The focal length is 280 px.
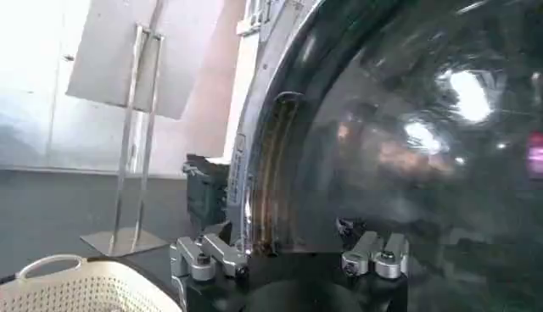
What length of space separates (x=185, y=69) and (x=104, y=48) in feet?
1.28

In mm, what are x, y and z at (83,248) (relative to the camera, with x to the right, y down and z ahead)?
(-891, 406, 1296)

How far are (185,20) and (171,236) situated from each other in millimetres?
1161

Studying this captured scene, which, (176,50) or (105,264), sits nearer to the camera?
(105,264)

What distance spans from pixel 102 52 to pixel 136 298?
105.3 cm

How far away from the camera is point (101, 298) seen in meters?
0.72

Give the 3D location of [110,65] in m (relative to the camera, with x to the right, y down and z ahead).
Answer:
(-0.734, -0.429, 1.246)

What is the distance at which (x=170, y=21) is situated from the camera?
53.67 inches

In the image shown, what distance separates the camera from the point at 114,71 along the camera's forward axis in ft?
4.15

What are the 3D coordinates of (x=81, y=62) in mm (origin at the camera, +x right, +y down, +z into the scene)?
(-810, -417, 1167)

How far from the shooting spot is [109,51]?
122.2 centimetres

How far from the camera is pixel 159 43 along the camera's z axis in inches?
53.55

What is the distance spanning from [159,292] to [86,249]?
0.93 meters

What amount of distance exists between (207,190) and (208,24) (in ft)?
2.95

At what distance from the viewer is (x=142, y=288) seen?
25.90 inches

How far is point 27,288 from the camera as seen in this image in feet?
2.05

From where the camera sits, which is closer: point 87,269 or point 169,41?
point 87,269

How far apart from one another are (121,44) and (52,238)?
98.6cm

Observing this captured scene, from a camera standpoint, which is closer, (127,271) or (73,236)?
(127,271)

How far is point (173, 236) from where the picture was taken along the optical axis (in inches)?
63.24

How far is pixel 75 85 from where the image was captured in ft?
3.88
